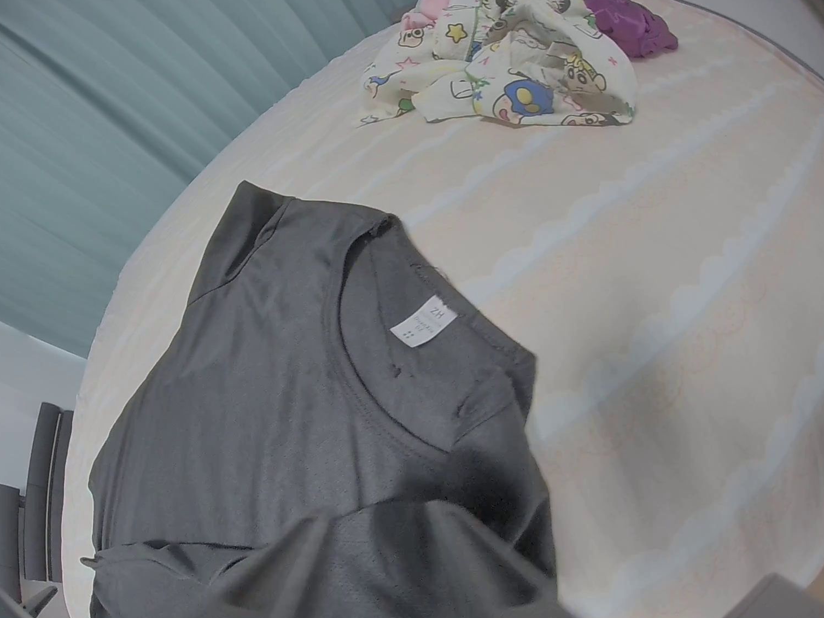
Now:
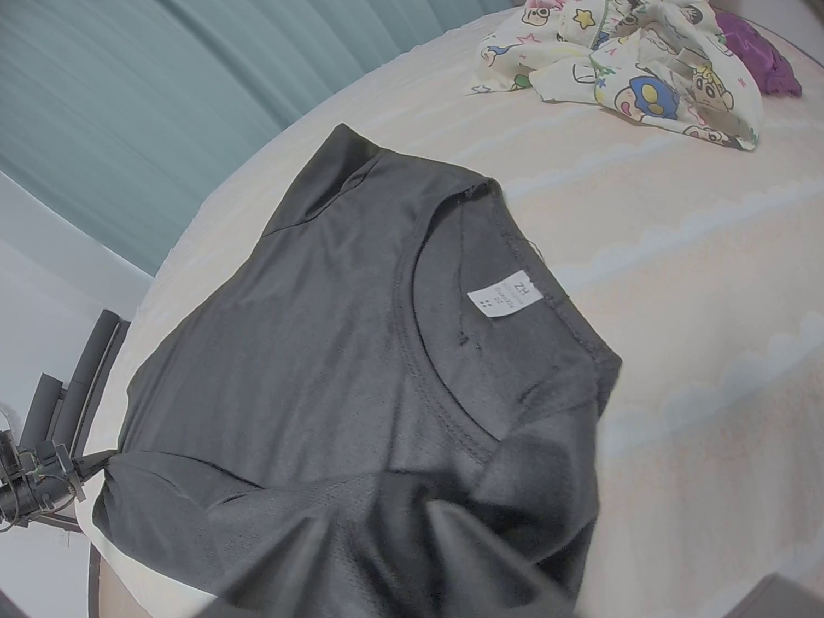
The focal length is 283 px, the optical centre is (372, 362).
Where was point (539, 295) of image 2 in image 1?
[453, 315]
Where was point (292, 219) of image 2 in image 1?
[214, 282]
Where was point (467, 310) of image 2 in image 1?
[394, 344]
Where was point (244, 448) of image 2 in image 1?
[224, 519]
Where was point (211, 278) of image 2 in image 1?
[146, 353]
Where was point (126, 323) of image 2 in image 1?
[68, 413]
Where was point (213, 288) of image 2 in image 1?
[151, 364]
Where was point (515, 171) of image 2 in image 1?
[412, 200]
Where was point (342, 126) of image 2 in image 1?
[244, 183]
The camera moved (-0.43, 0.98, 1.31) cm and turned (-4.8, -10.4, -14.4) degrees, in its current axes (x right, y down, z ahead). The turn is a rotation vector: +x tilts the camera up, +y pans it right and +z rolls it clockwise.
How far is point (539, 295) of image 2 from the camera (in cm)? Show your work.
Match in image 1: (453, 315)
Lens distortion: too large to triangulate
Depth: about 11.9 cm
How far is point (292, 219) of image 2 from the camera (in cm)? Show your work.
Match in image 1: (214, 282)
Lens distortion: too large to triangulate
Depth: about 28.0 cm
